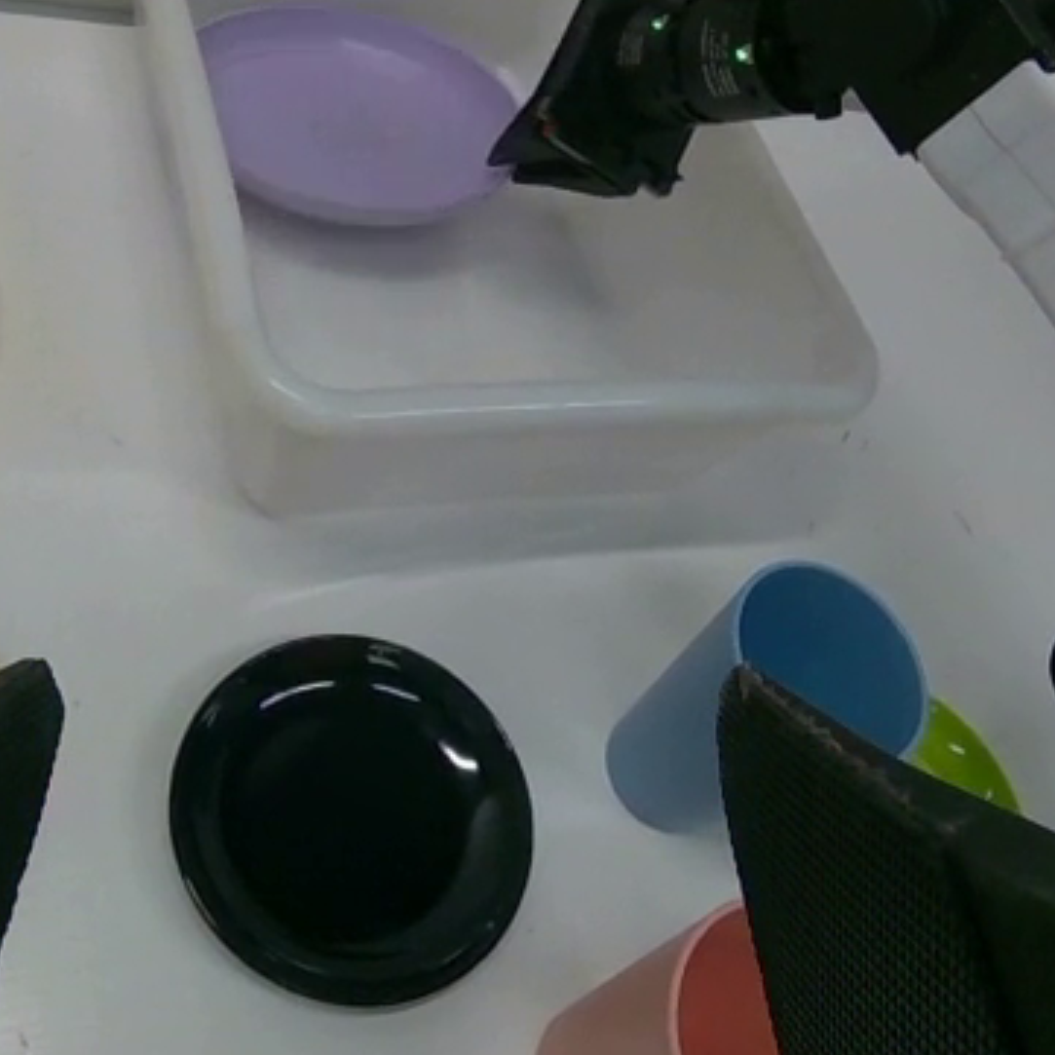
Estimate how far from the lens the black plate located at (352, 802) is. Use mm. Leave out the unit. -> 464
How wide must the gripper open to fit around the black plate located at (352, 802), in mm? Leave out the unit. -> 148
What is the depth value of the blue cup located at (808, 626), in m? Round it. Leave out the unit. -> 0.47
